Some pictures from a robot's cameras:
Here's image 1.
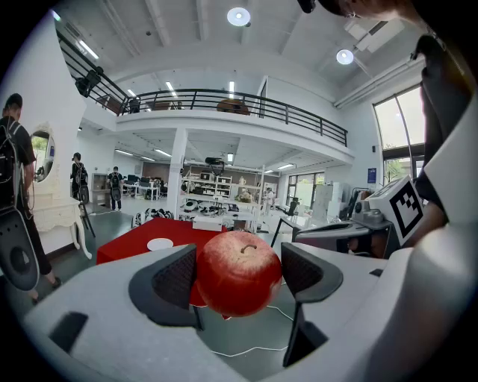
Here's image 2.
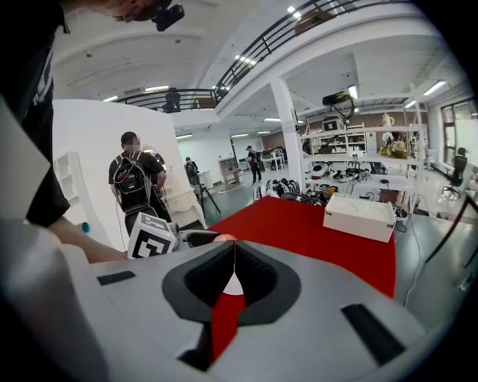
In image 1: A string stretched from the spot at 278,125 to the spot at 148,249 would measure 3.14 meters.
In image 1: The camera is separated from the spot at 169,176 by 2.42 meters.
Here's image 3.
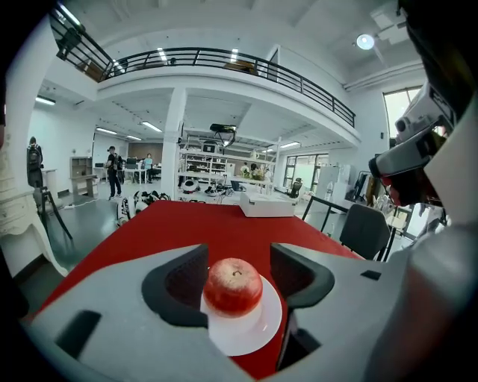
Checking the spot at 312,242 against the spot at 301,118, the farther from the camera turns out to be the spot at 301,118.
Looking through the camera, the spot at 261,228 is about 0.40 meters away.
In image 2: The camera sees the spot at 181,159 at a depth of 1.84 meters.
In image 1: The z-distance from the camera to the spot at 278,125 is 2.49 meters.
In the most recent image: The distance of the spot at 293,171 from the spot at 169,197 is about 5.57 meters.
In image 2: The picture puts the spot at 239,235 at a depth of 0.46 meters.
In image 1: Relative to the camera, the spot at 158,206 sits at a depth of 4.40 meters.
